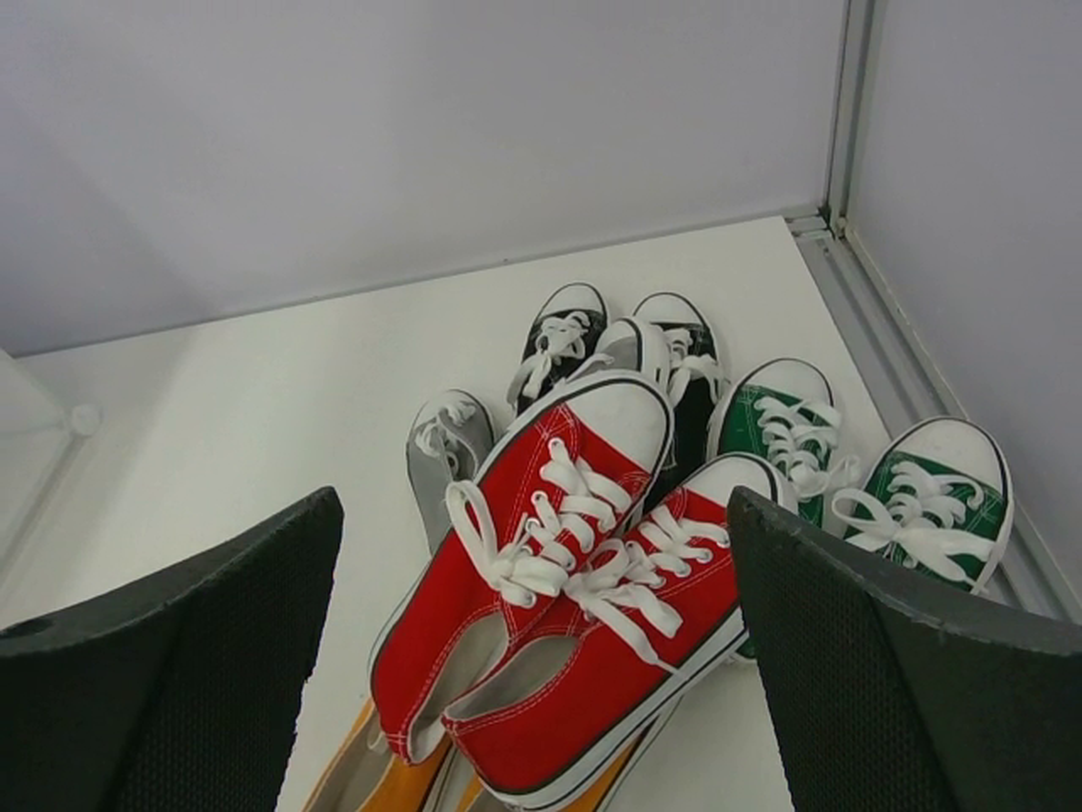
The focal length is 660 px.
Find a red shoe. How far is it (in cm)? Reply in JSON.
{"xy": [572, 466], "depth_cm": 38.1}
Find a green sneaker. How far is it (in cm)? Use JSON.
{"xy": [934, 508], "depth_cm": 41.7}
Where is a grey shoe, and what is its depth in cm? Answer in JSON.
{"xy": [452, 438], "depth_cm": 50.1}
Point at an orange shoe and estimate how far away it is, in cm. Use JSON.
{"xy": [366, 779], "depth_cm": 37.5}
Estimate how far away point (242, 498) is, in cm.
63.5
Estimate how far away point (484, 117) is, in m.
0.705
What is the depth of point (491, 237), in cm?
81.1
